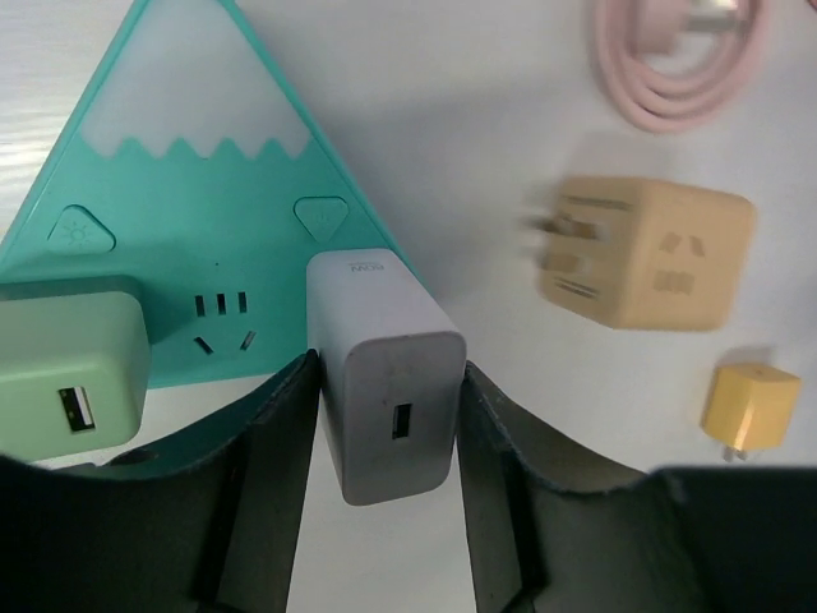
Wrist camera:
Query: how wide the tan cube adapter near (645,252) is?
[A] 11.5 inches
[B] 5.8 inches
[C] 22.9 inches
[D] 2.9 inches
Result: D
Query: So which is further, the white charger near (392,351) or the teal triangular power strip near (192,179)?
[A] the teal triangular power strip
[B] the white charger
Result: A
